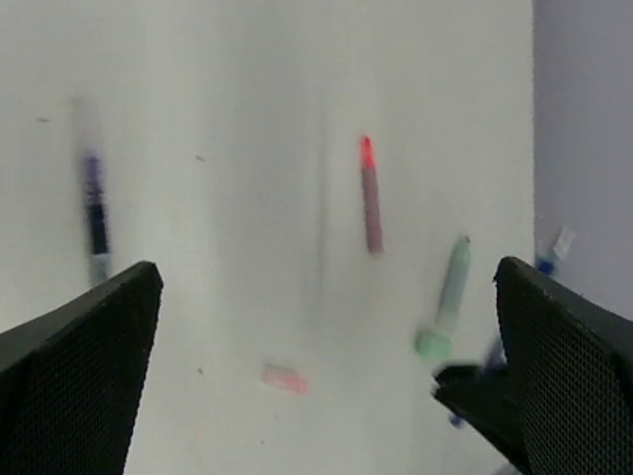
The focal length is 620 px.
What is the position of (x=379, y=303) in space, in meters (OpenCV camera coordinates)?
(0.057, 0.058, 0.553)

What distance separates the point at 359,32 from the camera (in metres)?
0.522

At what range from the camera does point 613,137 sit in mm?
815

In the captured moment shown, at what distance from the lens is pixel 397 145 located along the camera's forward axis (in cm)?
57.0

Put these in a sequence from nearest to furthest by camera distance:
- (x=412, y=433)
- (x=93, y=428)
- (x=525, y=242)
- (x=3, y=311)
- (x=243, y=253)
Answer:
(x=93, y=428) → (x=3, y=311) → (x=243, y=253) → (x=412, y=433) → (x=525, y=242)

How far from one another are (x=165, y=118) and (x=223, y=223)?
80 millimetres

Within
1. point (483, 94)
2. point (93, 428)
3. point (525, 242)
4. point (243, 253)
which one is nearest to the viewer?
point (93, 428)

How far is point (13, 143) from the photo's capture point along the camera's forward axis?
30.9 centimetres

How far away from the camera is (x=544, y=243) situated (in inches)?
34.88

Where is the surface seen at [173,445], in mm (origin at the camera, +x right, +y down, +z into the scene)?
(-89, 129, 391)

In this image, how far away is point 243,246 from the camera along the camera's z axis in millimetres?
430

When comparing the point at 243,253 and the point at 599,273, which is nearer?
the point at 243,253

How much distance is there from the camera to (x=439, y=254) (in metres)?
0.633

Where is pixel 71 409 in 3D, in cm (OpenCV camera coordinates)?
(-4.0, 2.8, 10.3)

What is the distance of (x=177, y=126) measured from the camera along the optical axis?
38.5 cm

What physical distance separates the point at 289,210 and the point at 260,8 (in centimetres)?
14.9

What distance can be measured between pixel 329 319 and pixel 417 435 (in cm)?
18.7

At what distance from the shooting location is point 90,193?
1.107 feet

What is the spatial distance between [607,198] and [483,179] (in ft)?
0.772

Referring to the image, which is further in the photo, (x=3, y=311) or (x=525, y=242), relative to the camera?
(x=525, y=242)

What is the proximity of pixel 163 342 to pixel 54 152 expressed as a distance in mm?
131

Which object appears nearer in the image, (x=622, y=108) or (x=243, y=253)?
(x=243, y=253)

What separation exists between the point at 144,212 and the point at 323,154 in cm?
17.1
